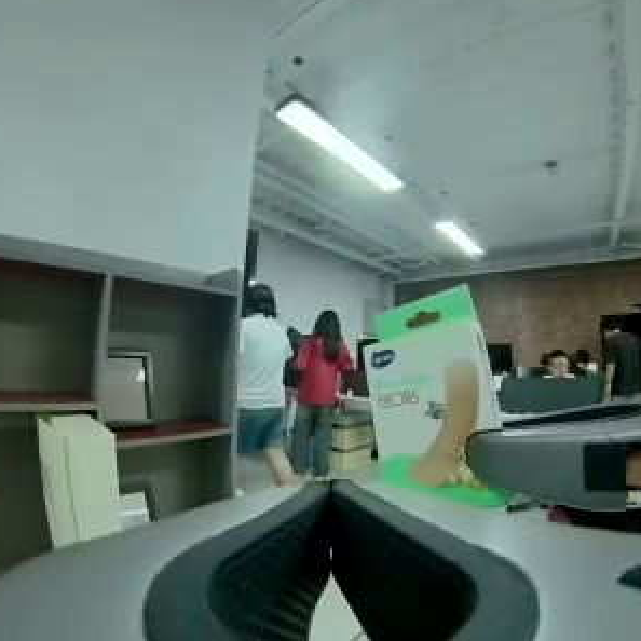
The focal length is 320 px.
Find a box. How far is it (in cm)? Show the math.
Pixel: (432, 396)
Edge pixels: (374, 410), (496, 394)
Size in pixels = √((496 - 374)² + (410 - 394)²) = 123 px
Actual size ≈ 7.0 cm
Depth = focal length · actual size / size in pixels = 320 · 7.0 / 123 = 18.2 cm
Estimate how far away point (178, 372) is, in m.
0.677
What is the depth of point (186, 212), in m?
0.694
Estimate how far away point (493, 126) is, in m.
2.103
